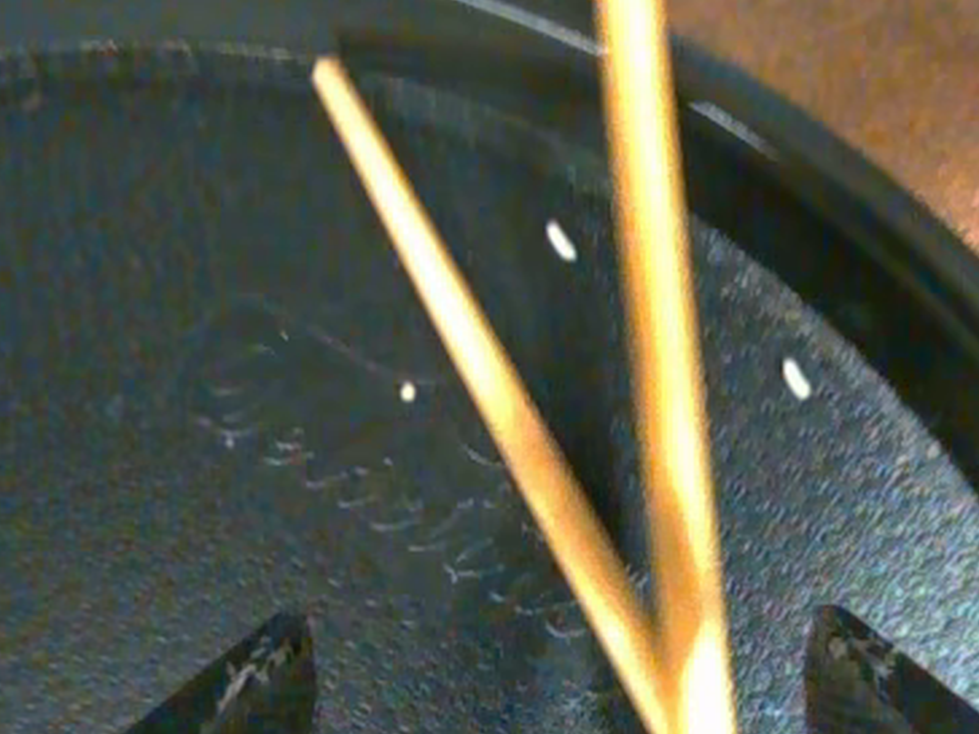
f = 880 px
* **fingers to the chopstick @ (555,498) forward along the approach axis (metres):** 0.039
